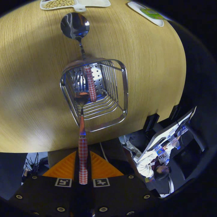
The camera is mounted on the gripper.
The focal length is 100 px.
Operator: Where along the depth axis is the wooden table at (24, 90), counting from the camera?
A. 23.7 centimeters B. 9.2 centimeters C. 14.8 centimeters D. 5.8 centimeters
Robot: C. 14.8 centimeters
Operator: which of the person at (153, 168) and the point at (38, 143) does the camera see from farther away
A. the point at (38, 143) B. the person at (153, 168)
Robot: B. the person at (153, 168)
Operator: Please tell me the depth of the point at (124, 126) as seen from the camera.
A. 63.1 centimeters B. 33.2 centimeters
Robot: B. 33.2 centimeters
